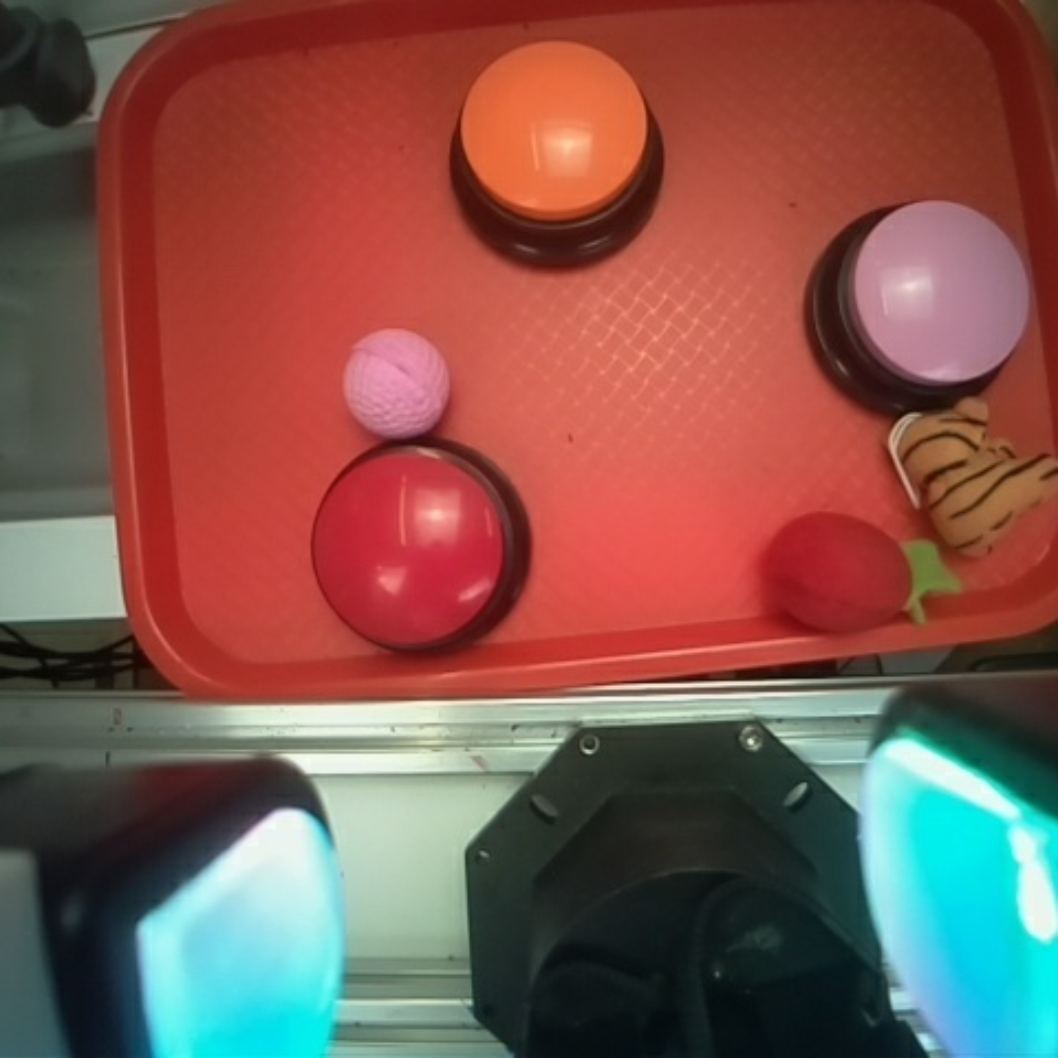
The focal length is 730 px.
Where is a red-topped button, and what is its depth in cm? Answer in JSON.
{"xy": [413, 543], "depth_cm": 26.2}
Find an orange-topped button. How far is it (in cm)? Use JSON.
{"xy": [556, 135], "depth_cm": 26.4}
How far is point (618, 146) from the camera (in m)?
0.266
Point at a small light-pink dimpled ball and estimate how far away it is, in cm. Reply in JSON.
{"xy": [395, 384], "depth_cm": 26.6}
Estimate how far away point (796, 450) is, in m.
0.299
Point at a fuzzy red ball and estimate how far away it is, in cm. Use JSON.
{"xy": [836, 571], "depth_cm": 27.2}
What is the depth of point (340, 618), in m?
0.274
